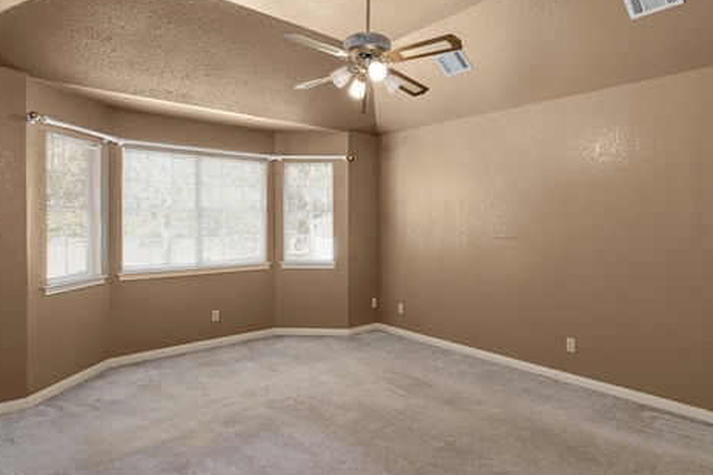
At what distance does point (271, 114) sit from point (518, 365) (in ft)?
11.9

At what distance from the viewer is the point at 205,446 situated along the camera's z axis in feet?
9.66

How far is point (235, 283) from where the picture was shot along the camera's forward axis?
214 inches

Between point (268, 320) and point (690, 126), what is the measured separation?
471 centimetres

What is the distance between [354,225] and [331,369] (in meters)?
1.98

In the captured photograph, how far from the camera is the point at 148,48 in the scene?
3.68 m

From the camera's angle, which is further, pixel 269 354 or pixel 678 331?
pixel 269 354

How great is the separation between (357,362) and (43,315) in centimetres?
273

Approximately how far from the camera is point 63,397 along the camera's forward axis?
382 centimetres

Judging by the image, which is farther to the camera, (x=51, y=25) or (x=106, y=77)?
(x=106, y=77)

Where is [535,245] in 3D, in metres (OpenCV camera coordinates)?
(1.72, 0.08, 4.25)

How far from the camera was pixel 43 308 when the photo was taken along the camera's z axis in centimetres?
380

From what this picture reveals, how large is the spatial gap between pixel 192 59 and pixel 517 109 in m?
2.98

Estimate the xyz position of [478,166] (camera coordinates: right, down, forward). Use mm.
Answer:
(1306, -747, 4779)

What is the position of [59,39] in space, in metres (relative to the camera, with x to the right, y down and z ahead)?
(-2.11, -1.41, 3.40)

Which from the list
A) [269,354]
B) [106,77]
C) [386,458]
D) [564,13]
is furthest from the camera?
[269,354]

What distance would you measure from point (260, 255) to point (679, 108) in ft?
14.7

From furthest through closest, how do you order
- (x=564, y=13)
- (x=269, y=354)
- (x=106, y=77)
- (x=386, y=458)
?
(x=269, y=354), (x=106, y=77), (x=564, y=13), (x=386, y=458)

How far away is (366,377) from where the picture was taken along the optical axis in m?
4.19

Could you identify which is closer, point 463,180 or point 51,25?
point 51,25

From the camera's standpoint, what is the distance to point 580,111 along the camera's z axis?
12.8 ft

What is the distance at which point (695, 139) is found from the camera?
3.18 m

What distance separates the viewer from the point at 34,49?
11.3 ft
